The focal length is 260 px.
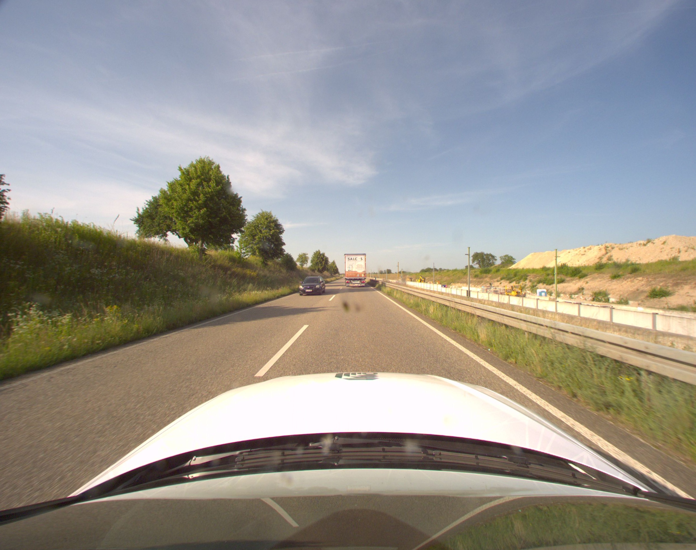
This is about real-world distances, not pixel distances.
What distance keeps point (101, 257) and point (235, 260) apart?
15659 millimetres

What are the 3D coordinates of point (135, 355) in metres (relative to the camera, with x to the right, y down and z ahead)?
(-4.48, 1.67, 5.37)

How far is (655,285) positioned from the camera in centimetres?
3900

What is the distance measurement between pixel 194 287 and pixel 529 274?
270 ft

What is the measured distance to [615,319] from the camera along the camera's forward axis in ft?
58.1

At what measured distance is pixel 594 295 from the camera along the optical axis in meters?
45.6

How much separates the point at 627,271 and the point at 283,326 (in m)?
64.6

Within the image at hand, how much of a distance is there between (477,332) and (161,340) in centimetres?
774

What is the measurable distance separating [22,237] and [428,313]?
16301 mm

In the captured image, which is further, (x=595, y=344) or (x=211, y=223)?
(x=211, y=223)

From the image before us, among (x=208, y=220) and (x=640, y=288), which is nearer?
(x=208, y=220)

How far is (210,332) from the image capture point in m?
7.49

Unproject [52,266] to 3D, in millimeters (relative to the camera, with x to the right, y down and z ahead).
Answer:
(-10627, -263, 9205)

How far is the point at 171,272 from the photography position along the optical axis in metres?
15.9

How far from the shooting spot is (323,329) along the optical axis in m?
7.47

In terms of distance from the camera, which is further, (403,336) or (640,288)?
(640,288)

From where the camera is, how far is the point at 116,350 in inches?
226

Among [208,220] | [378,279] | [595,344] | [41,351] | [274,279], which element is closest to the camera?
[595,344]

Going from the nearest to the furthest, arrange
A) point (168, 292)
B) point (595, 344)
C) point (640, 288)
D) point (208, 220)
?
point (595, 344) → point (168, 292) → point (208, 220) → point (640, 288)

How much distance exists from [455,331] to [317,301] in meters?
10.1

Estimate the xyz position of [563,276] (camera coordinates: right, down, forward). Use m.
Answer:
(48.57, 0.65, 60.03)

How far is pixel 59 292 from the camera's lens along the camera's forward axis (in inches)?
344

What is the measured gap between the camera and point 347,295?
1940cm
